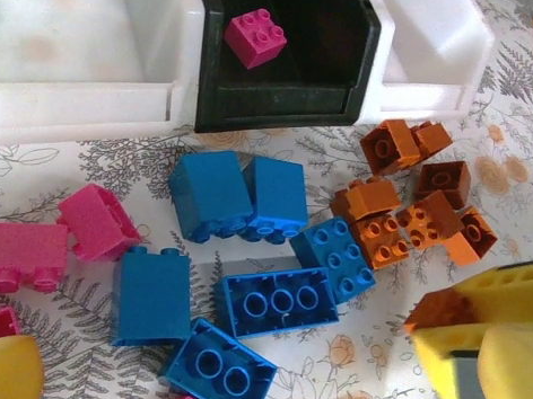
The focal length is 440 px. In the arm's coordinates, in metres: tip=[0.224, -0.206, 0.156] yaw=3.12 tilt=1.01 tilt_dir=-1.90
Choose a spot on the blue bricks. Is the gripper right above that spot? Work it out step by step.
Blue bricks: at (225, 193)
Spot straight below the gripper: (131, 394)
Offset right in the image ≈ 0.032 m
Offset up in the image ≈ 0.098 m
Image right, in the arm's axes = (cos(yaw), sin(yaw)) = (cos(3.12), sin(3.12)) = (-1.000, 0.022)
Image up, in the arm's axes = (-sin(yaw), cos(yaw)) = (-0.022, -1.000)
Move = offset right × image right + offset up × image up = 0.032 × (-1.000, 0.022) + 0.098 × (-0.022, -1.000) = (-0.034, -0.097) m
Goal = tip + move = (0.224, -0.206) + (-0.034, -0.097) = (0.190, -0.303) m
Distance to move = √((-0.034)² + (-0.097)²) = 0.103 m
Lined up (within 0.02 m)? 0.103 ≥ 0.02, so no
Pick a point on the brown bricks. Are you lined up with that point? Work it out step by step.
Brown bricks: at (405, 222)
Spot straight below the gripper: (131, 394)
Offset right in the image ≈ 0.179 m
Offset up in the image ≈ 0.115 m
Image right, in the arm's axes = (cos(yaw), sin(yaw)) = (cos(3.12), sin(3.12)) = (-1.000, 0.022)
Image up, in the arm's axes = (-sin(yaw), cos(yaw)) = (-0.022, -1.000)
Move = offset right × image right + offset up × image up = 0.179 × (-1.000, 0.022) + 0.115 × (-0.022, -1.000) = (-0.182, -0.111) m
Goal = tip + move = (0.224, -0.206) + (-0.182, -0.111) = (0.042, -0.317) m
Distance to move = √((-0.182)² + (-0.111)²) = 0.213 m
Lined up (within 0.02 m)? 0.213 ≥ 0.02, so no
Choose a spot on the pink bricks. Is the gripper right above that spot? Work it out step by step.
Pink bricks: at (22, 256)
Spot straight below the gripper: (131, 394)
Offset right in the image ≈ -0.058 m
Offset up in the image ≈ 0.050 m
Image right, in the arm's axes = (cos(yaw), sin(yaw)) = (cos(3.12), sin(3.12)) = (-1.000, 0.022)
Image up, in the arm's axes = (-sin(yaw), cos(yaw)) = (-0.022, -1.000)
Move = offset right × image right + offset up × image up = -0.058 × (-1.000, 0.022) + 0.050 × (-0.022, -1.000) = (0.057, -0.051) m
Goal = tip + move = (0.224, -0.206) + (0.057, -0.051) = (0.281, -0.257) m
Distance to move = √(0.057² + (-0.051)²) = 0.076 m
Lined up (within 0.02 m)? 0.076 ≥ 0.02, so no
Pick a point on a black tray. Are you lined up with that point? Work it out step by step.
Black tray: at (276, 108)
Spot straight below the gripper: (131, 394)
Offset right in the image ≈ 0.062 m
Offset up in the image ≈ 0.159 m
Image right, in the arm's axes = (cos(yaw), sin(yaw)) = (cos(3.12), sin(3.12)) = (-1.000, 0.022)
Image up, in the arm's axes = (-sin(yaw), cos(yaw)) = (-0.022, -1.000)
Move = offset right × image right + offset up × image up = 0.062 × (-1.000, 0.022) + 0.159 × (-0.022, -1.000) = (-0.065, -0.158) m
Goal = tip + move = (0.224, -0.206) + (-0.065, -0.158) = (0.159, -0.364) m
Distance to move = √((-0.065)² + (-0.158)²) = 0.171 m
Lined up (within 0.02 m)? 0.171 ≥ 0.02, so no
